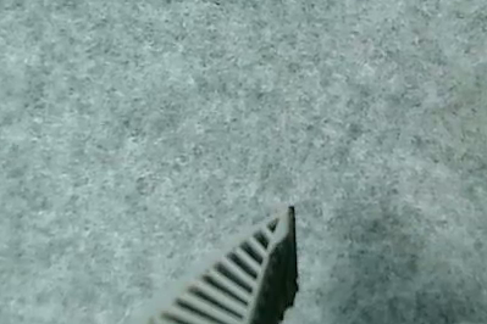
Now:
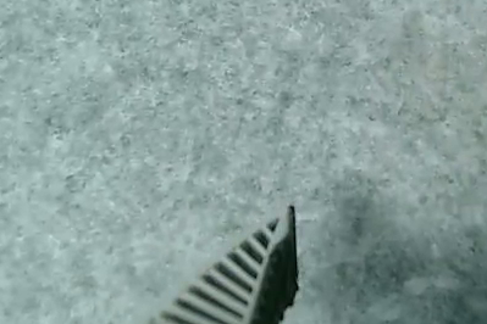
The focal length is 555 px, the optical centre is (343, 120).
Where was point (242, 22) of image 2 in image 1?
[320, 53]
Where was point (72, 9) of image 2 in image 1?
[161, 20]
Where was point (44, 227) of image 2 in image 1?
[110, 224]
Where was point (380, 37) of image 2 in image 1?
[450, 83]
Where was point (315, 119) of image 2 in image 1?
[380, 154]
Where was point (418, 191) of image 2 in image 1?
[473, 237]
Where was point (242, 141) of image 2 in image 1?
[308, 166]
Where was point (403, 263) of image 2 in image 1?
[453, 307]
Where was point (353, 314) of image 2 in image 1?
out of view
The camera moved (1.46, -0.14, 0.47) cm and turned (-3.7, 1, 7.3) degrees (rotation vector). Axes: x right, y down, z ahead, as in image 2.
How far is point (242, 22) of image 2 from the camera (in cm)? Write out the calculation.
Same point in image 1: (320, 53)
Lens distortion: small
With the camera's turn undone = (320, 53) rotated by (3.7, -1, -7.3) degrees = (299, 20)
Shift in x = 299 - 242 = 57 px
Pixels from centre = 299 - 343 = -44 px
Depth = (focal length * move right - pixels from centre * move ahead) / shift = (555 * 1.46 - (-44) * 0.47) / 57 = (810.3 - (-20.68)) / 57 = 830.98 / 57 = 14.6 cm
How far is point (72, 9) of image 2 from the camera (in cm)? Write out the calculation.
Same point in image 1: (161, 20)
Lens distortion: small
With the camera's turn undone = (161, 20) rotated by (3.7, -1, -7.3) degrees = (134, 7)
Shift in x = 134 - 72 = 62 px
Pixels from centre = 134 - 343 = -209 px
Depth = (focal length * move right - pixels from centre * move ahead) / shift = (555 * 1.46 - (-209) * 0.47) / 62 = (810.3 - (-98.23)) / 62 = 908.53 / 62 = 14.7 cm
